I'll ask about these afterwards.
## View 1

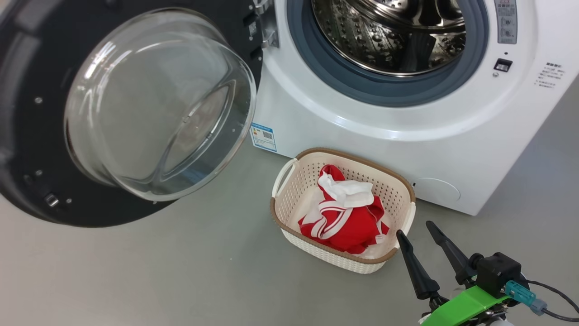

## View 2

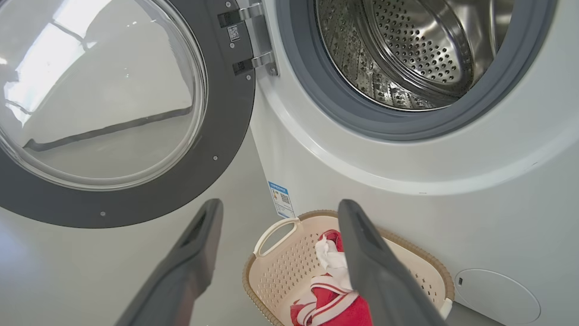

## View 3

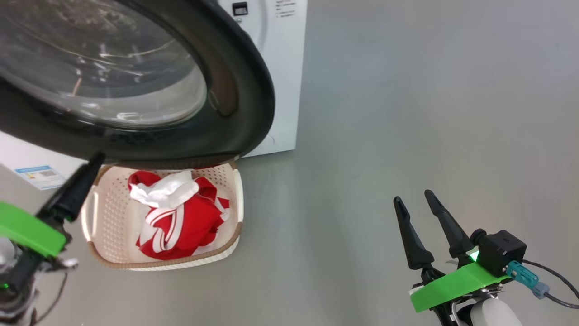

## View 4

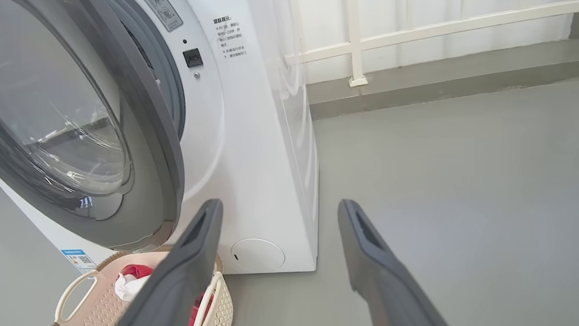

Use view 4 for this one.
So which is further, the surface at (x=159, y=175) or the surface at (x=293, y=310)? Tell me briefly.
The surface at (x=293, y=310), by depth.
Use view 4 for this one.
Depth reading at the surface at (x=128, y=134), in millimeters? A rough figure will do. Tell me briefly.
It's about 272 mm away.
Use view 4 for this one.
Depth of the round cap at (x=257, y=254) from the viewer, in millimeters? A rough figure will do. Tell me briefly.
The depth is 553 mm.
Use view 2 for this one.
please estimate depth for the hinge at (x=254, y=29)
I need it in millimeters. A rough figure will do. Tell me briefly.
Depth: 449 mm.
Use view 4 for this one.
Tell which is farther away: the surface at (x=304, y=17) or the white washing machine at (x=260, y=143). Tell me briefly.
The surface at (x=304, y=17) is more distant.
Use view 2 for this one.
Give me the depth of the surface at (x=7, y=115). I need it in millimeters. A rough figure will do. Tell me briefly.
Its depth is about 310 mm.
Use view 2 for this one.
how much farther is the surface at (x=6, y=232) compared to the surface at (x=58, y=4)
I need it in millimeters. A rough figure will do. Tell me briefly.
My estimate is 629 mm.
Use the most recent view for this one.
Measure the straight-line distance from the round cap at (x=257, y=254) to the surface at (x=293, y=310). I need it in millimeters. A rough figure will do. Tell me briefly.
approx 120 mm
